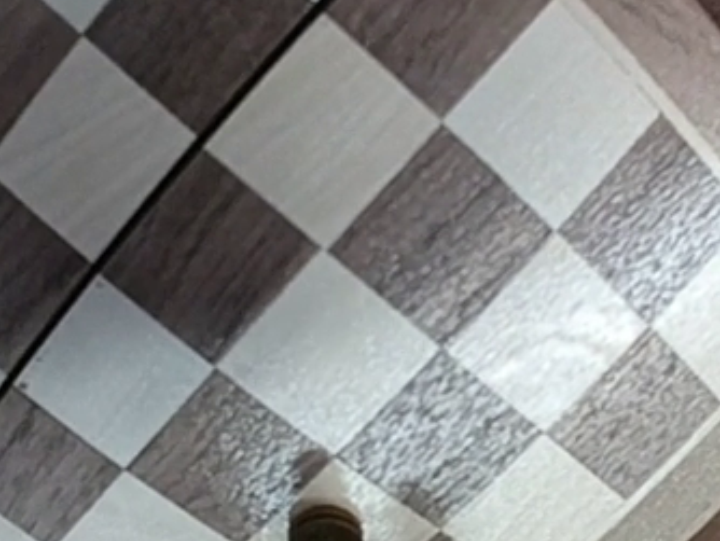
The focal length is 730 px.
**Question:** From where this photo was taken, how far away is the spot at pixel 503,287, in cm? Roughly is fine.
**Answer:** 13

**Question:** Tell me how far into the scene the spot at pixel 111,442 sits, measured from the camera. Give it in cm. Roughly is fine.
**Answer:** 14

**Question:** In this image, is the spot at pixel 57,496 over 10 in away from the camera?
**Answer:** no

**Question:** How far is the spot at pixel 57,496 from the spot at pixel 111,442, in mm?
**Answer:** 20

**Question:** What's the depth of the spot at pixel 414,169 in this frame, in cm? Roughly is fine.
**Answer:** 13

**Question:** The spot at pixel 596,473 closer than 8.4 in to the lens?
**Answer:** yes

